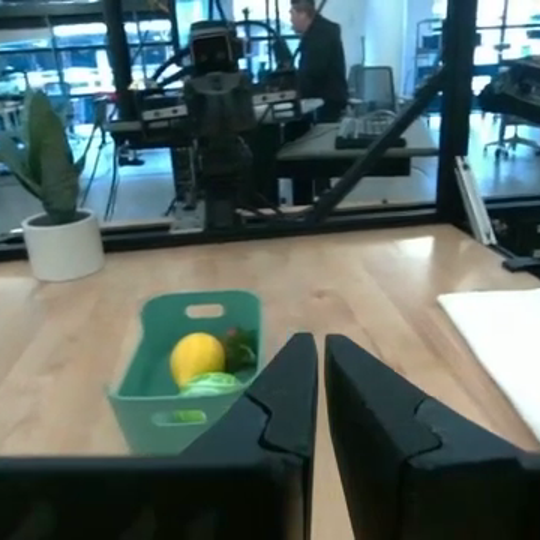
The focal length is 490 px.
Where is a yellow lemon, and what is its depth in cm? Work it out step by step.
Location: (200, 350)
Edges: (172, 367), (223, 345)
Apparent size = sqrt((223 - 172)^2 + (367 - 345)^2) = 56 px
True size ≈ 4.3 cm
Depth = focal length * true size / apparent size = 490 * 4.3 / 56 = 37.6 cm
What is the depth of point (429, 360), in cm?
41.6
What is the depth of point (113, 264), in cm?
67.8
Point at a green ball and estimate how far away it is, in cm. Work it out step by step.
Location: (219, 387)
Edges: (186, 386), (239, 381)
Apparent size = sqrt((239 - 186)^2 + (386 - 381)^2) = 53 px
True size ≈ 3.7 cm
Depth = focal length * true size / apparent size = 490 * 3.7 / 53 = 34.2 cm
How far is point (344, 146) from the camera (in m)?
1.059
